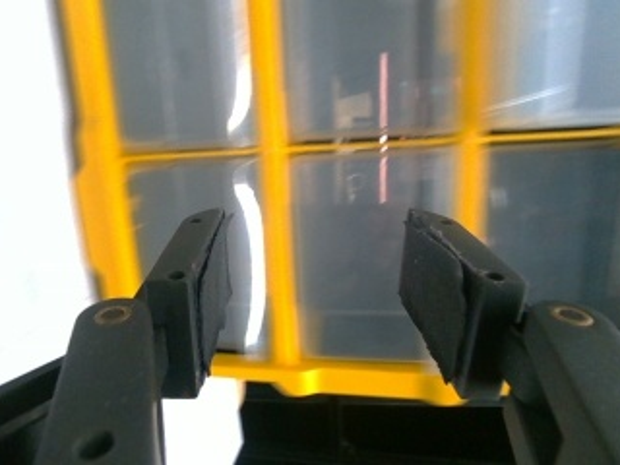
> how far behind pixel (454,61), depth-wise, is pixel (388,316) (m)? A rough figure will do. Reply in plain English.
From the viewpoint, pixel (388,316) is farther than pixel (454,61) by approximately 0.03 meters.
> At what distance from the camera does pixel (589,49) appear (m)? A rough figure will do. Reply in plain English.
The distance between the lens and pixel (589,49) is 0.19 meters.
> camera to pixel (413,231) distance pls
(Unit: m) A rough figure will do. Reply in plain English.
The depth of pixel (413,231) is 0.10 meters.
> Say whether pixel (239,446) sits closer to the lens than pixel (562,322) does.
No
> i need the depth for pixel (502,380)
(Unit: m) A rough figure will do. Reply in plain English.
From where the picture was taken, pixel (502,380) is about 0.08 meters away.
